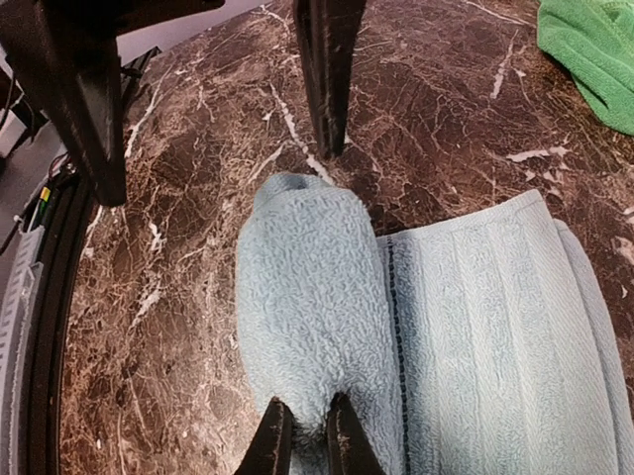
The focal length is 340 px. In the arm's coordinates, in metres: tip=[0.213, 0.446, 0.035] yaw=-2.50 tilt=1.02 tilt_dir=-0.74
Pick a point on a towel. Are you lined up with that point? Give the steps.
Towel: at (463, 332)
Where the gripper would land if it went straight down: (334, 413)
Offset right in the picture: about 0.052 m
Offset up in the picture: about 0.026 m
Picture right, in the arm's axes = (cos(yaw), sin(yaw)) = (cos(-2.50), sin(-2.50)) = (-0.801, -0.598)
Picture up, in the arm's axes = (-sin(yaw), cos(yaw)) = (0.598, -0.801)
Move = offset right * picture right + offset up * picture up = 0.052 * (-0.801, -0.598) + 0.026 * (0.598, -0.801) = (-0.026, -0.052) m
Goal = tip + move = (0.213, 0.446) + (-0.026, -0.052) = (0.187, 0.394) m
Distance to move = sqrt((-0.026)^2 + (-0.052)^2) = 0.058 m
Lined up (within 0.02 m)? 0.058 >= 0.02, so no
